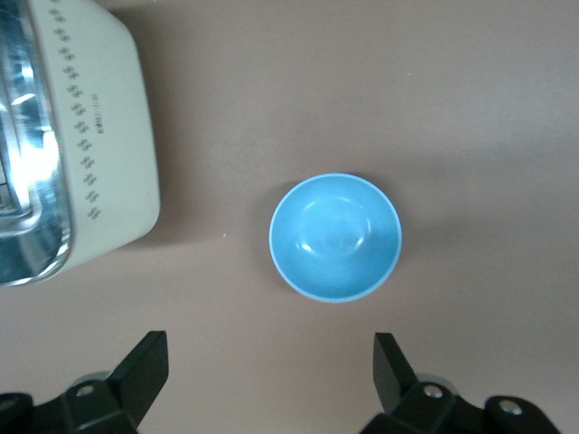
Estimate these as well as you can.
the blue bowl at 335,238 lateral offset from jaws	Right 5.8 centimeters
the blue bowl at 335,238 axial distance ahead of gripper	23.7 centimeters
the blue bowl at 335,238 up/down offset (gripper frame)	Up 2.2 centimeters
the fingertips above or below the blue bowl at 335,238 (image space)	Below
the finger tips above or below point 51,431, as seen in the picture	Above
